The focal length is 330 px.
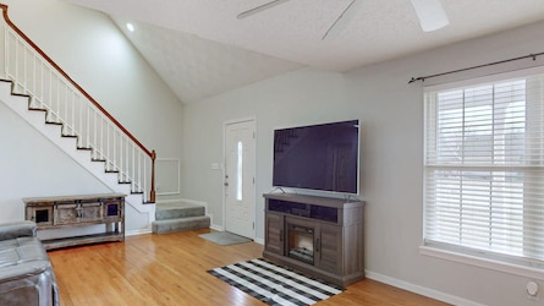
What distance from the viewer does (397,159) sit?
11.8ft

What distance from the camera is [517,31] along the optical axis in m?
2.86

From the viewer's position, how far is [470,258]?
9.98 feet

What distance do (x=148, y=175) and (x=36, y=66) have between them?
8.90ft

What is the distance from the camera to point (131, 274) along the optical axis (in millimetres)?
3671

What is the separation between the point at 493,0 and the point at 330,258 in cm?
271

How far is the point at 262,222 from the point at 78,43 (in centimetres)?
492

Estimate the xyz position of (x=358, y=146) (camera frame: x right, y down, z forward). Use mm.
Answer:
(941, -69, 3635)

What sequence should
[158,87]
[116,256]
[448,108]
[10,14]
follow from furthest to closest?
[158,87] → [10,14] → [116,256] → [448,108]

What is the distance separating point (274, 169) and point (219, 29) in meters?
2.32

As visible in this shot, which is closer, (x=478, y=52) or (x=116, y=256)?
(x=478, y=52)

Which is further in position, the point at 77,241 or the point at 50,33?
the point at 50,33

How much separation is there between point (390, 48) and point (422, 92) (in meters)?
0.56

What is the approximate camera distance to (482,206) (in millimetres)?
3059

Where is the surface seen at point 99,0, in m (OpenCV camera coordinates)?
(-1.25, -1.10, 2.36)

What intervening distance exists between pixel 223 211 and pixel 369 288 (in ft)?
10.8

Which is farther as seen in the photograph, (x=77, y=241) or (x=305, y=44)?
(x=77, y=241)

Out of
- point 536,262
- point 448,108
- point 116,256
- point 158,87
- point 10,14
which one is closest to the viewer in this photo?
point 536,262

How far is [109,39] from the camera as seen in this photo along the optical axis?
662cm

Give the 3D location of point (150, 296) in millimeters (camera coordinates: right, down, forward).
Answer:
(-1178, 1397, 3096)

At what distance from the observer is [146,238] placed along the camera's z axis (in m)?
5.44

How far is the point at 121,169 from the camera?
19.6ft

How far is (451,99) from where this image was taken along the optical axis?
326 cm
